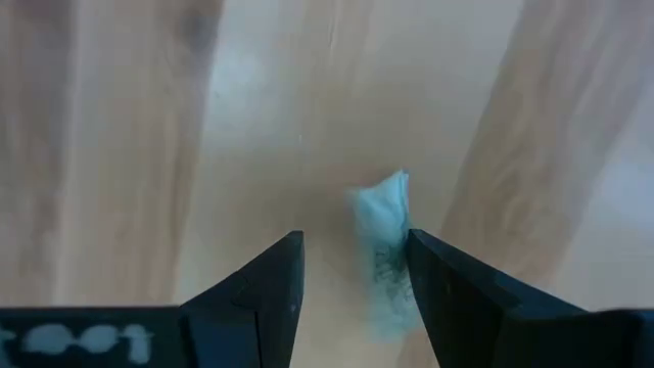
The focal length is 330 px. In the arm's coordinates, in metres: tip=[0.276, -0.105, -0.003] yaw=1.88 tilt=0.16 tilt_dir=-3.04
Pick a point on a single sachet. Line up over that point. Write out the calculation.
Single sachet: at (383, 210)
Going straight down, the gripper lands at: (357, 237)
Gap right in the image ≈ 0.008 m
Gap up in the image ≈ 0.010 m
Image right, in the arm's axes = (cos(yaw), sin(yaw)) = (cos(1.88), sin(1.88)) = (-0.304, 0.953)
Image up, in the arm's axes = (-sin(yaw), cos(yaw)) = (-0.953, -0.304)
Move = gap right × image right + gap up × image up = 0.008 × (-0.304, 0.953) + 0.010 × (-0.953, -0.304) = (-0.012, 0.005) m
New position = tip + move = (0.276, -0.105) + (-0.012, 0.005) = (0.264, -0.100) m
Length of the move = √((-0.012)² + 0.005²) = 0.013 m
Lined up already (within 0.02 m)? 0.013 < 0.02, so yes
